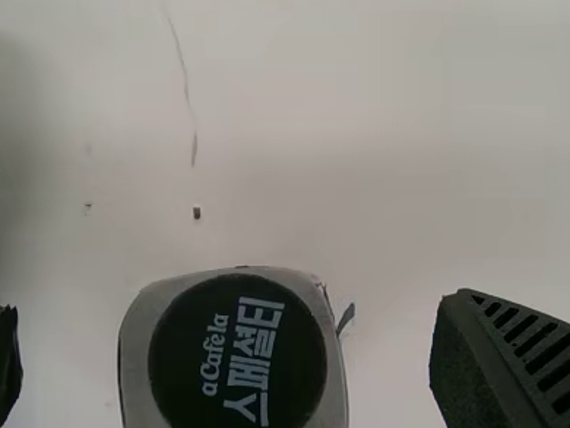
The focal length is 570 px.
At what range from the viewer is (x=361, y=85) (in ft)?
1.133

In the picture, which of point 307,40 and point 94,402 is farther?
point 307,40

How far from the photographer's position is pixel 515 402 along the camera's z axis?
83mm

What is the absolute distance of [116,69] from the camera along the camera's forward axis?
33.1cm

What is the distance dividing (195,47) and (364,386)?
0.215 metres

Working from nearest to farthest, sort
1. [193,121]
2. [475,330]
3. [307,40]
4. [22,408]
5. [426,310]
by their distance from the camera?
[475,330] < [22,408] < [426,310] < [193,121] < [307,40]

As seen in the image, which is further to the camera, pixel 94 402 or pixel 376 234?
pixel 376 234

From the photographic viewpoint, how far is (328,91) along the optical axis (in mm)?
341

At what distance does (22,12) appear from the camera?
33.8 centimetres

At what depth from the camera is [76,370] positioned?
271 millimetres

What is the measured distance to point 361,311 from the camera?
0.976ft

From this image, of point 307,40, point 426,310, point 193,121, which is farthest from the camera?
point 307,40

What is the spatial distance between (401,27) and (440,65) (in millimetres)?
34

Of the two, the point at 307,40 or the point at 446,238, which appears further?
the point at 307,40

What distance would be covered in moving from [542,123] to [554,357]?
0.294m

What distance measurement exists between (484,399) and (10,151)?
29.0 centimetres

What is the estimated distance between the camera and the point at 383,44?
35.7cm

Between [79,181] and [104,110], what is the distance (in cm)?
4.5

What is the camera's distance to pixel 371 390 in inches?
11.17

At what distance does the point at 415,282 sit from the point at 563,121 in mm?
142

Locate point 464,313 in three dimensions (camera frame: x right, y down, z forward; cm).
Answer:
(3.3, 1.9, 10.7)

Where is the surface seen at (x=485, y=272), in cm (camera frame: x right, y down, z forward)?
(11.0, 3.2, 31.3)

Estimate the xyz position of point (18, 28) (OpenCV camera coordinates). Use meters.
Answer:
(-0.155, -0.108, 0.334)
